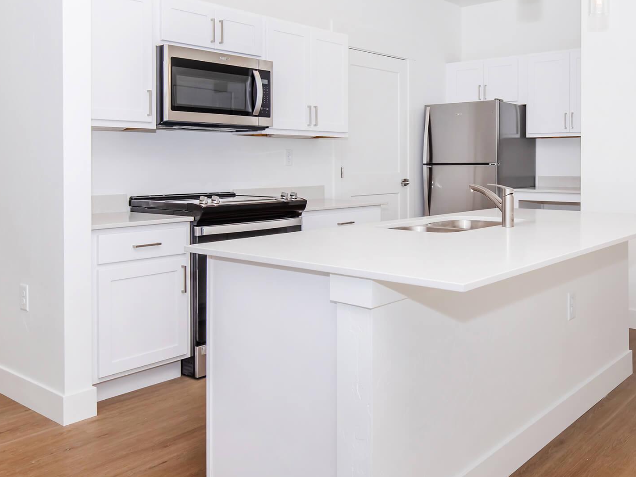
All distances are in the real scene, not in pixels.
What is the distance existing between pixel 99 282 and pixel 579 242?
2.06 meters

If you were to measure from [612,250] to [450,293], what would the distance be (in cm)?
145

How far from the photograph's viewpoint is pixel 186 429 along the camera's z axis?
2.72 metres

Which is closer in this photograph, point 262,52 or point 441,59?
point 262,52

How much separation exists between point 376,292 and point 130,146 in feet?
8.15

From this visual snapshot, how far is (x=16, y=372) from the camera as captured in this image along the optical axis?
313cm

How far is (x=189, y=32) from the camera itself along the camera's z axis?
352cm

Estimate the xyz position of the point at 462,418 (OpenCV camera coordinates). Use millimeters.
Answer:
(455, 563, 1990)

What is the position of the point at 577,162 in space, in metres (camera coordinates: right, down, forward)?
(2.22, -0.65, 5.27)

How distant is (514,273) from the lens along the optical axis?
1.54 m

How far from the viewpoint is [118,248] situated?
3.01m

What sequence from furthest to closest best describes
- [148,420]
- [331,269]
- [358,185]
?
[358,185], [148,420], [331,269]

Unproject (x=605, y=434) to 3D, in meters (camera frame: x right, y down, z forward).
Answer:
(1.17, 0.80, 2.53)

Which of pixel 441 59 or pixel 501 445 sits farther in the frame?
pixel 441 59

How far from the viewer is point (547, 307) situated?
8.00 ft

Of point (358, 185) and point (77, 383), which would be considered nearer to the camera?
point (77, 383)

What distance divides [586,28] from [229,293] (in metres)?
3.41

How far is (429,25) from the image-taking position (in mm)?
5676

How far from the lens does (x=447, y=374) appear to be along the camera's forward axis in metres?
1.91

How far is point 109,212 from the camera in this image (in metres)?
3.57

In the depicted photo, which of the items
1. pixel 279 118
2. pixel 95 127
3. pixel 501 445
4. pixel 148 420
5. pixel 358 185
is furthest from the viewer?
pixel 358 185

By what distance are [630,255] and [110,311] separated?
130 inches

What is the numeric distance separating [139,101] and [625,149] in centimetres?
306
